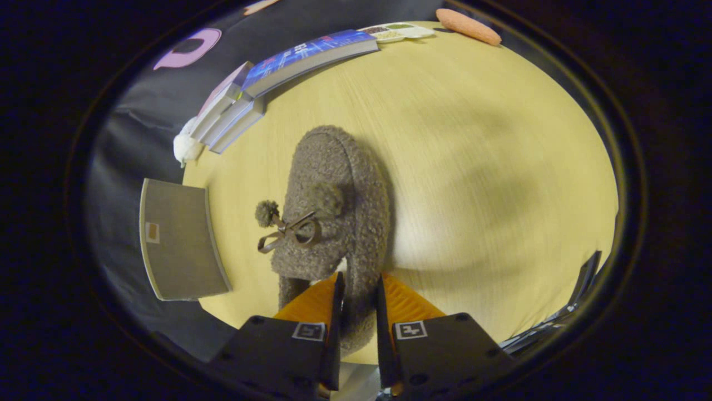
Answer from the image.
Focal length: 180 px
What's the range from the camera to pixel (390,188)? I'd say 16.4 centimetres.
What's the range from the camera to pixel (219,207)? I'd say 27.1 centimetres.
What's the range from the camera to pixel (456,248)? I'd say 13.8 centimetres.
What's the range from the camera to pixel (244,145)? I'd say 26.5 centimetres.
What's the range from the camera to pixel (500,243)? I'd say 12.3 centimetres.
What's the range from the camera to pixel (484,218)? I'd say 13.1 centimetres.
